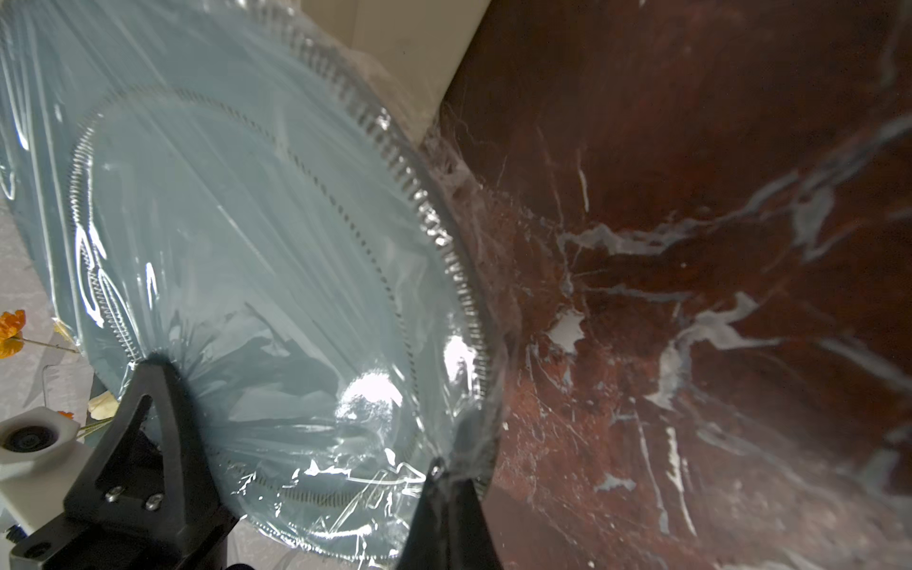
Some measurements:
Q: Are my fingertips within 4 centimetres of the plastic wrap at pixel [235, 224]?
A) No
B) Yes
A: A
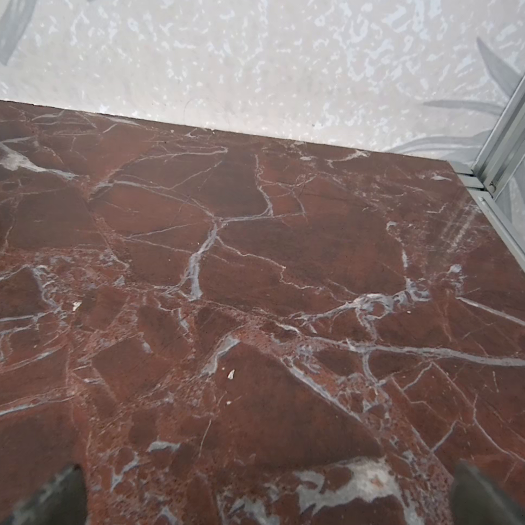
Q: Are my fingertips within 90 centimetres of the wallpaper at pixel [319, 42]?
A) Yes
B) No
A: A
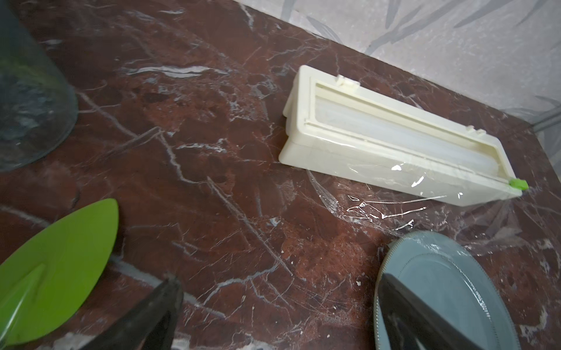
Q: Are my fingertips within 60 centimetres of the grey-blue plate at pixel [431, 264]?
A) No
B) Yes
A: B
